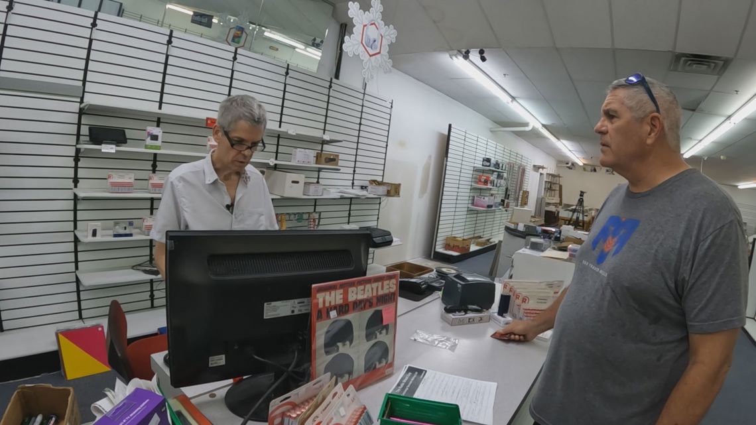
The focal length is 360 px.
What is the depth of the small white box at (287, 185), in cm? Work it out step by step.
Opposite edges: (264, 176), (305, 182)
Actual size: about 41.7 cm
Size in pixels = sqrt((305 - 264)^2 + (182 - 176)^2) = 41 px
Depth = focal length * actual size / size in pixels = 360 * 41.7 / 41 = 366.1 cm
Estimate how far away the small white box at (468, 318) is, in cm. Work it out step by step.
Opposite edges: (441, 318), (490, 318)
Actual size: about 24.6 cm
Size in pixels = 490 - 441 = 49 px
Depth = focal length * actual size / size in pixels = 360 * 24.6 / 49 = 180.7 cm
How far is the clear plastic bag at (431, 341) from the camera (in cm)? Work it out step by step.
Opposite edges: (412, 334), (457, 345)
Actual size: about 20.3 cm
Size in pixels = sqrt((457 - 412)^2 + (345 - 334)^2) = 46 px
Depth = focal length * actual size / size in pixels = 360 * 20.3 / 46 = 158.9 cm
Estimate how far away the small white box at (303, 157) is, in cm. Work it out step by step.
Opposite edges: (291, 155), (315, 158)
Actual size: about 25.3 cm
Size in pixels = sqrt((315 - 291)^2 + (158 - 155)^2) = 24 px
Depth = focal length * actual size / size in pixels = 360 * 25.3 / 24 = 379.5 cm
